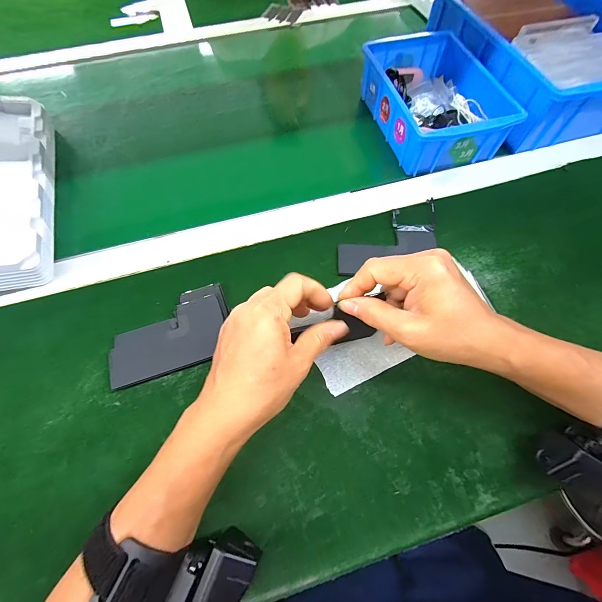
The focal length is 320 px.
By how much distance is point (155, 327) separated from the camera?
0.992ft

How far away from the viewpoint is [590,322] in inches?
12.39

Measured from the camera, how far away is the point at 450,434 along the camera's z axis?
0.27 m

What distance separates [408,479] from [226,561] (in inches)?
5.70

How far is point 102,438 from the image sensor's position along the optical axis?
0.27 m

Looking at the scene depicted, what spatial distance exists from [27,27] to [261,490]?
2.859ft

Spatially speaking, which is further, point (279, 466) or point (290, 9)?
point (290, 9)

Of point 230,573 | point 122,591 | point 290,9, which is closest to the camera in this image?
point 122,591

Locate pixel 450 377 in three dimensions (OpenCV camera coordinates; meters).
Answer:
(0.135, 0.069, 0.284)

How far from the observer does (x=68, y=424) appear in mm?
273

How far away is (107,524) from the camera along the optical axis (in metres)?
0.19

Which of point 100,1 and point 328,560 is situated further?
point 100,1

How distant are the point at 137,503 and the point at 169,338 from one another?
13.9 centimetres

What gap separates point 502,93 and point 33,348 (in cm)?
58.8

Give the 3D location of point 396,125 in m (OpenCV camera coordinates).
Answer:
(0.119, -0.219, 0.394)

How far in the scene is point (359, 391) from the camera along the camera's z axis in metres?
0.28

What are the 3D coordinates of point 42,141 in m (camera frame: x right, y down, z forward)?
(-0.325, -0.200, 0.396)

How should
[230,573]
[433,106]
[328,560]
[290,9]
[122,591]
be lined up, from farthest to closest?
[290,9] > [433,106] > [328,560] > [230,573] > [122,591]

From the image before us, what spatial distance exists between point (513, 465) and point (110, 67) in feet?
2.44

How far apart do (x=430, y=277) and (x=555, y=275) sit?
0.23 m

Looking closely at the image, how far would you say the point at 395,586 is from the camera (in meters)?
0.31

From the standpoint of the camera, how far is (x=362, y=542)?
233 millimetres

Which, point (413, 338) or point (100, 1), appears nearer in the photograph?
point (413, 338)
